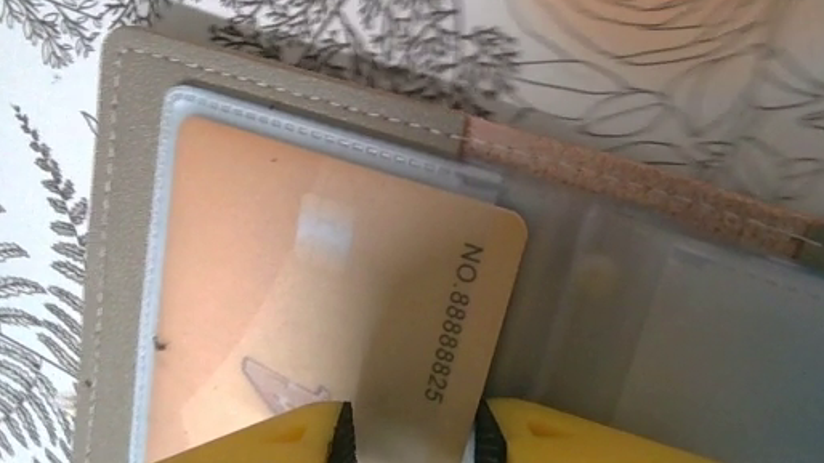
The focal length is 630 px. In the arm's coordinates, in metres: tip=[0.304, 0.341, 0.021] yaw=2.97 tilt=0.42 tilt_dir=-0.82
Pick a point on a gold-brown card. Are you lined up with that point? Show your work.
Gold-brown card: pixel (308, 271)
Where the gripper would land: (416, 428)
Gap right in the image ≈ -0.014 m
Gap up in the image ≈ 0.025 m
Image right, in the arm's axes = (cos(yaw), sin(yaw)) = (cos(2.97), sin(2.97)) = (-0.985, 0.171)
Image up, in the arm's axes = (-sin(yaw), cos(yaw)) = (-0.171, -0.985)
Move = gap right × image right + gap up × image up = -0.014 × (-0.985, 0.171) + 0.025 × (-0.171, -0.985) = (0.010, -0.027) m
Goal = tip + move = (0.304, 0.341) + (0.010, -0.027) = (0.314, 0.314) m
Length of the move = √(0.010² + (-0.027)²) = 0.029 m
Lined up (within 0.02 m)? 0.029 ≥ 0.02, so no
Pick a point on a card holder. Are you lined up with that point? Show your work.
Card holder: pixel (725, 351)
Where the gripper would land: (416, 428)
Gap right in the image ≈ 0.040 m
Gap up in the image ≈ 0.019 m
Image right, in the arm's axes = (cos(yaw), sin(yaw)) = (cos(2.97), sin(2.97)) = (-0.985, 0.171)
Image up, in the arm's axes = (-sin(yaw), cos(yaw)) = (-0.171, -0.985)
Move = gap right × image right + gap up × image up = 0.040 × (-0.985, 0.171) + 0.019 × (-0.171, -0.985) = (-0.043, -0.012) m
Goal = tip + move = (0.304, 0.341) + (-0.043, -0.012) = (0.261, 0.329) m
Length of the move = √((-0.043)² + (-0.012)²) = 0.045 m
Lined up (within 0.02 m)? 0.045 ≥ 0.02, so no
